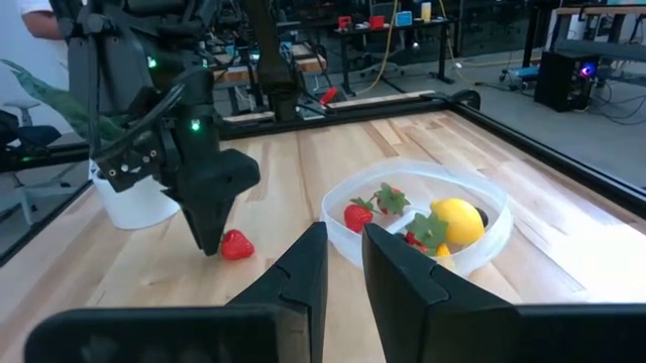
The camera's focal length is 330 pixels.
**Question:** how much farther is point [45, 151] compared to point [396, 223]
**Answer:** Around 0.37 m, I think.

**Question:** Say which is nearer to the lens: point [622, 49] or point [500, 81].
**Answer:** Point [622, 49] is closer to the camera.

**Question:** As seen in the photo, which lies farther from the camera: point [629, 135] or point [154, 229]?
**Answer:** That would be point [629, 135].

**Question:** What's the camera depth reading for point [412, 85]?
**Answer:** 3.82 m.

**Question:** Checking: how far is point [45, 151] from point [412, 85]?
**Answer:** Straight line: 3.67 m.

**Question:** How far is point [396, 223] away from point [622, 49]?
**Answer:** Roughly 3.49 m in a straight line.

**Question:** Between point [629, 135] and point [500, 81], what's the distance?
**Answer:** That's roughly 1.65 m.

